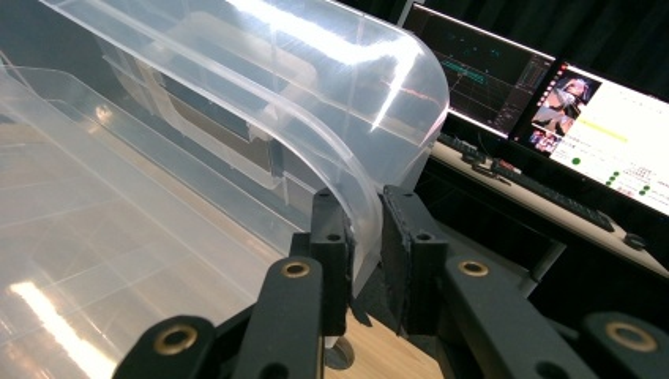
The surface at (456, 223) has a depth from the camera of 184.8 cm.
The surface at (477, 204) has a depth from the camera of 178.6 cm.
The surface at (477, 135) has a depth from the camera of 150.8 cm.
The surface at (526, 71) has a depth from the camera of 137.0 cm.
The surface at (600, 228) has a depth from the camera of 114.7 cm.
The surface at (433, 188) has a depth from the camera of 183.0 cm.
